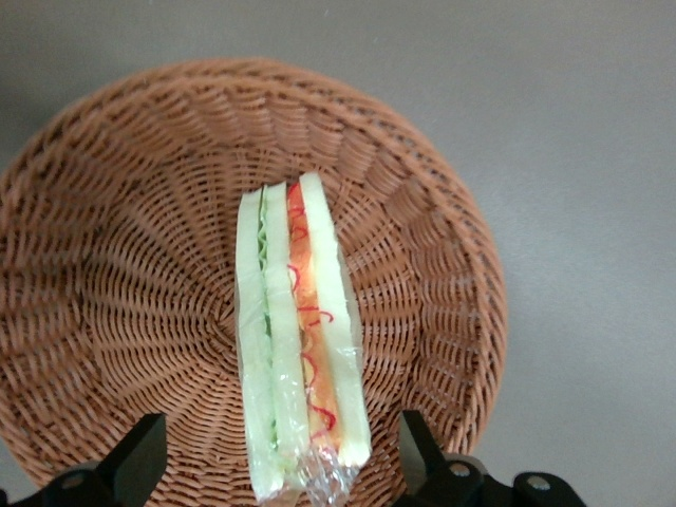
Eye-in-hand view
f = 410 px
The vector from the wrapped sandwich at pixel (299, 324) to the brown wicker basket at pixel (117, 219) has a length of 150 mm.
